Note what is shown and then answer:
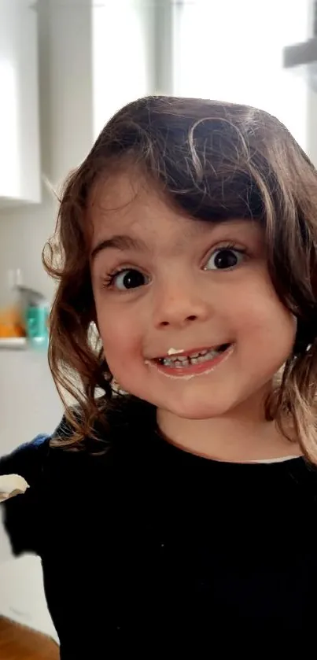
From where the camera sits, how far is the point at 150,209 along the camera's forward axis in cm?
38

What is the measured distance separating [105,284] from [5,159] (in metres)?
0.70

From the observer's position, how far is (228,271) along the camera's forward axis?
0.38 meters

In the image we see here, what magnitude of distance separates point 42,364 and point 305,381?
650mm

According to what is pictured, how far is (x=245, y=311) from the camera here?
370 millimetres

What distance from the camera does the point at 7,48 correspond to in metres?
1.00

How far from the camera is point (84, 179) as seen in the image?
0.42m

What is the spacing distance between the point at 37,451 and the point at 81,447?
0.15 feet

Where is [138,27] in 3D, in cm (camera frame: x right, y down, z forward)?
(-3, -45, 91)

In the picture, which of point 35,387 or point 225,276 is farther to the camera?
point 35,387

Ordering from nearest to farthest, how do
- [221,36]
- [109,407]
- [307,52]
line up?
[109,407], [307,52], [221,36]

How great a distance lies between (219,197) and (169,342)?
0.31 ft

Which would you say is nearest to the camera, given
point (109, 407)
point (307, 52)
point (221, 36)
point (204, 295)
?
point (204, 295)

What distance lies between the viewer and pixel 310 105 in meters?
0.67

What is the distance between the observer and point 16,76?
1017 millimetres

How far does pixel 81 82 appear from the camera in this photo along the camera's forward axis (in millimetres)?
968

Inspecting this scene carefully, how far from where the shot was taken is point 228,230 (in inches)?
14.7

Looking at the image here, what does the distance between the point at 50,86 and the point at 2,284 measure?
0.35m

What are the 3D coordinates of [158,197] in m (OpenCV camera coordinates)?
(0.00, -0.08, 0.38)

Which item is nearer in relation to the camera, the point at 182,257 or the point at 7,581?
the point at 182,257

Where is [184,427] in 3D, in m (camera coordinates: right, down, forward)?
(0.02, 0.07, 0.46)

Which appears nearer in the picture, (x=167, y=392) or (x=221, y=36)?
(x=167, y=392)
